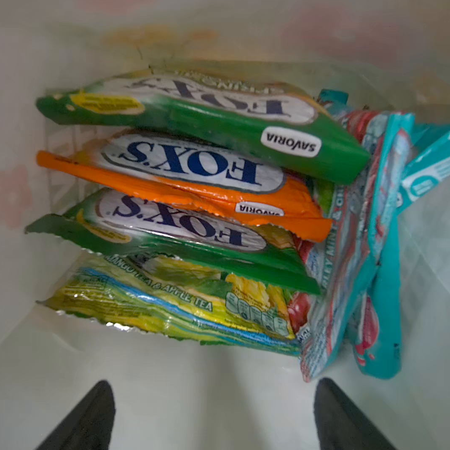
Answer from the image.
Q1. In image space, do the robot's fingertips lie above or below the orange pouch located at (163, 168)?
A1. Below

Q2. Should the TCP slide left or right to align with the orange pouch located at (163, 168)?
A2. Left

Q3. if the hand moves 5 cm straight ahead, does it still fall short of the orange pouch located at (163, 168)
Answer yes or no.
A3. Yes

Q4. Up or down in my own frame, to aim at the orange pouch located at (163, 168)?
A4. Up

